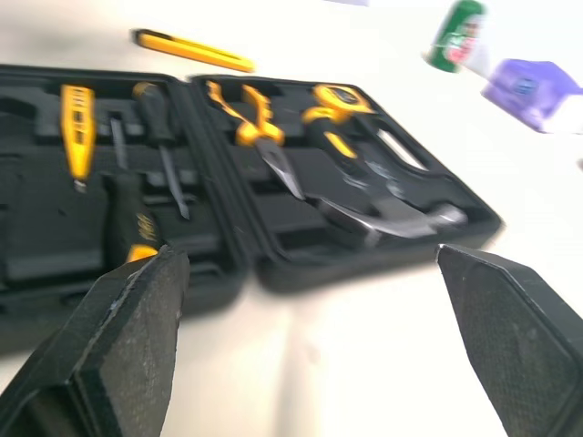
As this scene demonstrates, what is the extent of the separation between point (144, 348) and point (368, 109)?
12.85 inches

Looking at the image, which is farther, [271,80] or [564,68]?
[564,68]

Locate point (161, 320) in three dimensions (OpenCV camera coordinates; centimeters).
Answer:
(-2.8, 2.2, 7.6)

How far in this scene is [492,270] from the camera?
7.4 centimetres

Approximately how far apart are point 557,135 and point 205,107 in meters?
0.515

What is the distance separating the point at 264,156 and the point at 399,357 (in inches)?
6.12

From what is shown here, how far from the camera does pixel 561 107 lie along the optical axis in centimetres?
49.2

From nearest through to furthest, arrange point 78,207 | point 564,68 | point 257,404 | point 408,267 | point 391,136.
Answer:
point 257,404, point 78,207, point 408,267, point 391,136, point 564,68

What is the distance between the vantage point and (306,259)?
0.191m

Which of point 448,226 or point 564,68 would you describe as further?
point 564,68

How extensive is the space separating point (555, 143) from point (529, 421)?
548 mm

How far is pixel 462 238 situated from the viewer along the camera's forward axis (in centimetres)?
23.2

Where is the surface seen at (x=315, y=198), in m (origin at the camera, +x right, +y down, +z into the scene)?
(0.016, -0.014, 0.233)

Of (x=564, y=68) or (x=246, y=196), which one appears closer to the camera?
(x=246, y=196)

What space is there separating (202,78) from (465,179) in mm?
262

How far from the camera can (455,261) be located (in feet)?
0.293

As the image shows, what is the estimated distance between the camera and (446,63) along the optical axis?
623 millimetres

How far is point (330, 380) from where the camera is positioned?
6.40 inches

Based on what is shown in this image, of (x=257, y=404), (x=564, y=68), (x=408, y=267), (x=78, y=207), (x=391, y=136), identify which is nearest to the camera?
(x=257, y=404)

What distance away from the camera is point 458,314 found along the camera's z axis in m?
0.090

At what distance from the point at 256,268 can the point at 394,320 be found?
3.22 inches

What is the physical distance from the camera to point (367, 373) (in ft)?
0.554

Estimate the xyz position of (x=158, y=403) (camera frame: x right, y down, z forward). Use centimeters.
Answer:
(-2.7, 3.7, 7.2)
